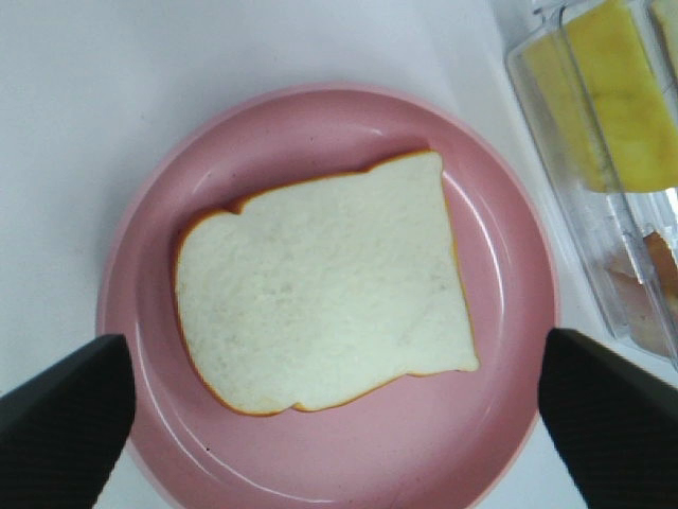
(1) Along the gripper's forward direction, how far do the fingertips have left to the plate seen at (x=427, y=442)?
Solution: 111mm
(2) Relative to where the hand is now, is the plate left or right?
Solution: Right
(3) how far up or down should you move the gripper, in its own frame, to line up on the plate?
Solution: 124mm down
